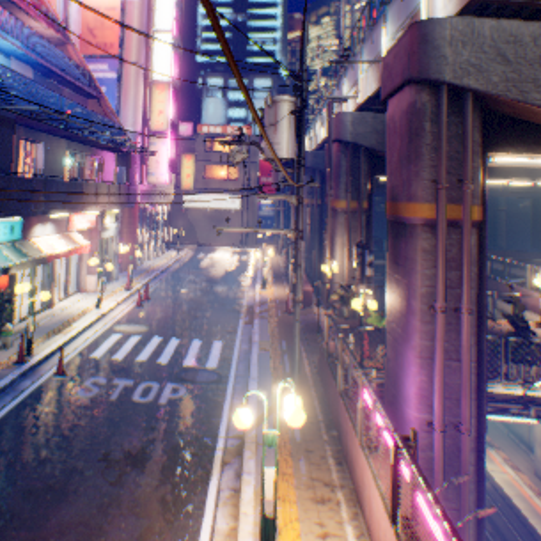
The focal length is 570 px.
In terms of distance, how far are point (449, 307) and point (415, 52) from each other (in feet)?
19.1

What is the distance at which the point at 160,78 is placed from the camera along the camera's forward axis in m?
36.0

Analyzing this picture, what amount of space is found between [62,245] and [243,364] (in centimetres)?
877

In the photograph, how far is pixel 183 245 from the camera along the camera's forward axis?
191 feet

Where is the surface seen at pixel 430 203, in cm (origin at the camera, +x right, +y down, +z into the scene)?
(354, -165, 1353)

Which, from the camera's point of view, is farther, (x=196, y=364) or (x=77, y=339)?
(x=77, y=339)

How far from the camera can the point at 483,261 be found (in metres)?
14.6

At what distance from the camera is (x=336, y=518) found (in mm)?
10351

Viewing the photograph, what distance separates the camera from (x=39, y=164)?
2076 cm

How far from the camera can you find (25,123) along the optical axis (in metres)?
17.9

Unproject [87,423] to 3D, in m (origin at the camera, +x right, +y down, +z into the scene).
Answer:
(-4.24, 3.37, 13.42)

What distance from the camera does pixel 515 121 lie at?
14.2m

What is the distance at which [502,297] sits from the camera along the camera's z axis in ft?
108

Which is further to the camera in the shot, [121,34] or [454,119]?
[121,34]

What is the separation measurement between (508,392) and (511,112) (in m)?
8.47

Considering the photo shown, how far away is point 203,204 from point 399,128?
47280 millimetres

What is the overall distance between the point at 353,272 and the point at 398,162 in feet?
44.6

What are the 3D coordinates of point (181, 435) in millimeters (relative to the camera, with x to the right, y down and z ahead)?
(-2050, 3486, 13323)

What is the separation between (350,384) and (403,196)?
4.56 meters

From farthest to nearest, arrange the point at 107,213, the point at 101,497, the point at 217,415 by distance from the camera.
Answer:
the point at 107,213, the point at 217,415, the point at 101,497

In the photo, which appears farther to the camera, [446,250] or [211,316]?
[211,316]

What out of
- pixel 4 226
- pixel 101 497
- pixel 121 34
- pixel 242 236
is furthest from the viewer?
pixel 242 236

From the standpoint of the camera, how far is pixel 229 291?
32.3 meters
